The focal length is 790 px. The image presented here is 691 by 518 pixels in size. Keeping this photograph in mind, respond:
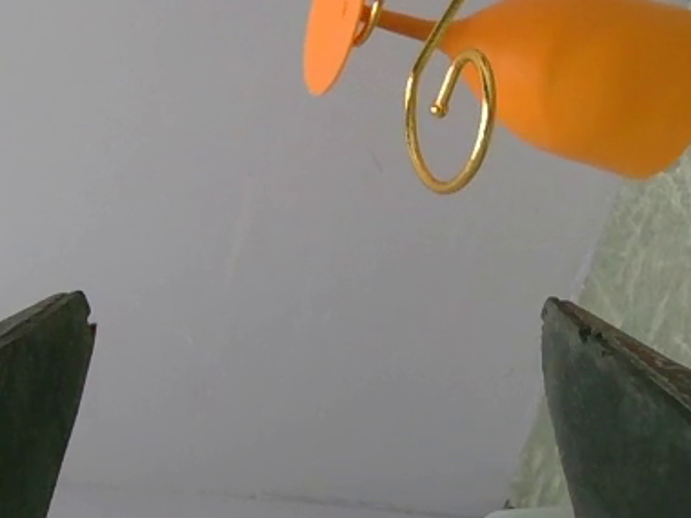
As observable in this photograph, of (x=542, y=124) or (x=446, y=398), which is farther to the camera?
(x=446, y=398)

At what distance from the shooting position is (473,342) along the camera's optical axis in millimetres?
705

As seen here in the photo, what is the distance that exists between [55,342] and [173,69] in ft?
1.520

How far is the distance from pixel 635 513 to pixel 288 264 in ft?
1.781

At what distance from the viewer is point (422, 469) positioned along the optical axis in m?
0.743

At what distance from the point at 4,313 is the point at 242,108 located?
24.0cm

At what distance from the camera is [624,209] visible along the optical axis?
0.660 metres

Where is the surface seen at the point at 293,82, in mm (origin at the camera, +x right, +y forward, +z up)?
(-39, 587, 133)

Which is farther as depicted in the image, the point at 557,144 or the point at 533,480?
the point at 533,480

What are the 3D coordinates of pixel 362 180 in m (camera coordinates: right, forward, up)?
(0.014, 0.626, 0.063)

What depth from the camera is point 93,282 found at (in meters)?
0.607

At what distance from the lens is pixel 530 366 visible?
28.66 inches

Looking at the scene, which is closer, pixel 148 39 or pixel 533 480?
pixel 148 39

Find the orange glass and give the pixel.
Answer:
(577, 79)

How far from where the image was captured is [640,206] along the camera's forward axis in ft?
2.104

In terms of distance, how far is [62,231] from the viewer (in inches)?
23.15

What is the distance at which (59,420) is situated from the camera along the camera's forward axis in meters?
0.134

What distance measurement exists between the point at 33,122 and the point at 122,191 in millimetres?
80
